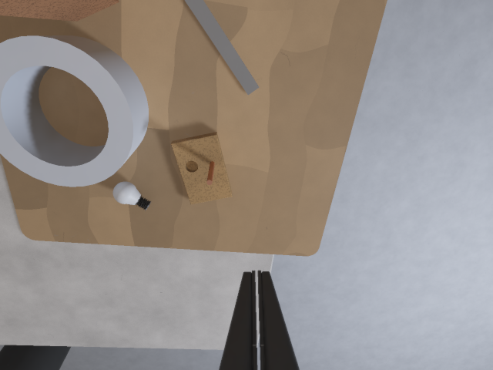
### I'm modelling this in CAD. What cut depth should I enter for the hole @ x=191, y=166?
0.005 meters

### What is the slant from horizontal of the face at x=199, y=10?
0 deg

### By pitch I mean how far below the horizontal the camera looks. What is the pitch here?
63 deg

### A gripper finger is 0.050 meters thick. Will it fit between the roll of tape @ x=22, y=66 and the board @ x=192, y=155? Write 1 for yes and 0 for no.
0

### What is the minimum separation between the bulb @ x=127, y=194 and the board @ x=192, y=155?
0.037 meters

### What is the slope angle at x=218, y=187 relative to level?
0 deg

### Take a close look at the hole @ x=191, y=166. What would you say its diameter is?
0.012 meters

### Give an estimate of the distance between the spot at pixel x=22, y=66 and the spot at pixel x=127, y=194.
0.127 meters

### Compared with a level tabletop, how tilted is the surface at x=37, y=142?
90 deg

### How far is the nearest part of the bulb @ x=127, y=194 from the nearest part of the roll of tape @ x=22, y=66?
0.018 meters

